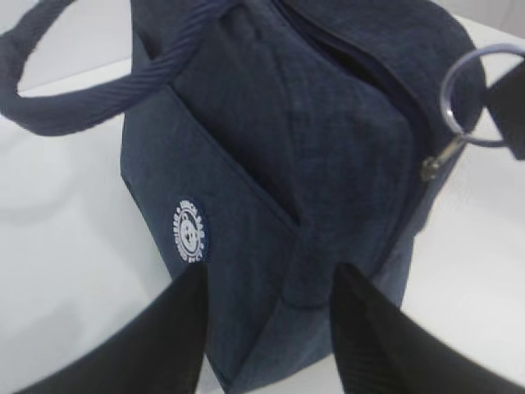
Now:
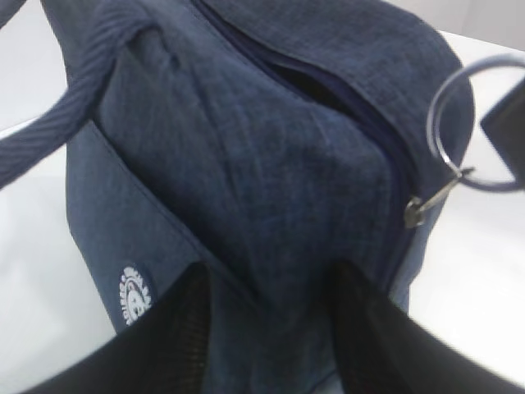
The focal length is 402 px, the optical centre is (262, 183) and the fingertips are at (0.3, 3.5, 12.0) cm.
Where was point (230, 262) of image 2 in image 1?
[275, 195]
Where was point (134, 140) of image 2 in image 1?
[201, 96]
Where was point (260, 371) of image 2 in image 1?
[291, 279]
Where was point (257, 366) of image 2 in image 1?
[289, 275]
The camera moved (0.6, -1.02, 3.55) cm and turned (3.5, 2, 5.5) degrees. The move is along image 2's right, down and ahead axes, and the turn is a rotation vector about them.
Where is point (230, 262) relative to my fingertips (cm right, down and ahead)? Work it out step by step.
In image 1: (275, 195)
Lens distortion: small
With the camera's turn undone = (275, 195) rotated by (-3.5, -2, -5.5) degrees = (263, 219)
Disparity in y = 219 - 262 = -43 px
Pixels from centre = 219 - 183 = 36 px
Depth = (focal length * move down - pixels from centre * move ahead) / disparity = (402 * (-1.02) - 36 * 3.55) / (-43) = (-410.04 - 127.8) / (-43) = -537.84 / (-43) = 12.5 cm
Right of the camera = (x - centre x) * depth / focal length = (230 - 262) * 12.5 / 402 = -1.0 cm
Down from the camera = (y - centre y) * depth / focal length = (262 - 183) * 12.5 / 402 = 2.5 cm
From the fingertips = (right, down, depth) - fingertips = (-1.0, 2.5, 12.5) - (0.3, 3.5, 12.0) = (-1.3, -1.0, 0.5) cm
Is that point where the fingertips would close? maybe
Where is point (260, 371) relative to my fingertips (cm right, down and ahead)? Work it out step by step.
In image 1: (291, 279)
Lens distortion: small
With the camera's turn undone = (291, 279) rotated by (-3.5, -2, -5.5) degrees = (288, 302)
Disparity in y = 302 - 371 = -69 px
Pixels from centre = 302 - 183 = 119 px
Depth = (focal length * move down - pixels from centre * move ahead) / disparity = (402 * (-1.02) - 119 * 3.55) / (-69) = (-410.04 - 422.45) / (-69) = -832.49 / (-69) = 12.1 cm
Right of the camera = (x - centre x) * depth / focal length = (260 - 262) * 12.1 / 402 = -0.1 cm
Down from the camera = (y - centre y) * depth / focal length = (371 - 183) * 12.1 / 402 = 5.7 cm
From the fingertips = (right, down, depth) - fingertips = (-0.1, 5.7, 12.1) - (0.3, 3.5, 12.0) = (-0.4, 2.2, 0.1) cm
Is that point where the fingertips would close? no
